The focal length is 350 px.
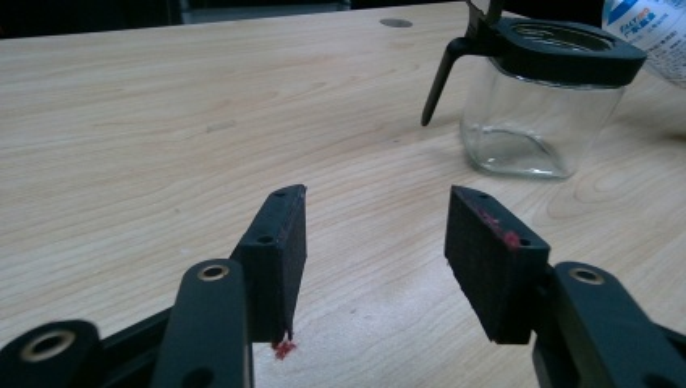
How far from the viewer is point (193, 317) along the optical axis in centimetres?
6.0

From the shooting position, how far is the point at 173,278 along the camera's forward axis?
204mm

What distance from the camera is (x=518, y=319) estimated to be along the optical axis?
0.07m

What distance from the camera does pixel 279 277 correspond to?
0.259 feet

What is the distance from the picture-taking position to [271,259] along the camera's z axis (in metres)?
0.08
